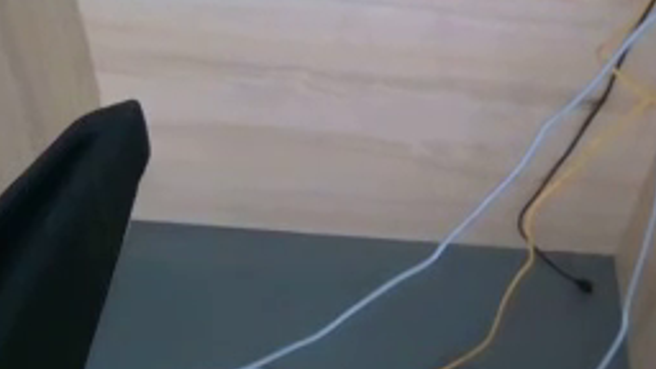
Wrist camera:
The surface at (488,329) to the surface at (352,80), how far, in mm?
385 millimeters
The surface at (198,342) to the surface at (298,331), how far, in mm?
129 millimeters
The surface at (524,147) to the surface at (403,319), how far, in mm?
282 millimeters
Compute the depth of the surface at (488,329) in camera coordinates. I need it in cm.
115 centimeters
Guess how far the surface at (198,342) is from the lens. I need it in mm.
1157 millimeters
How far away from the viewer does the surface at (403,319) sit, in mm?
1167 millimeters
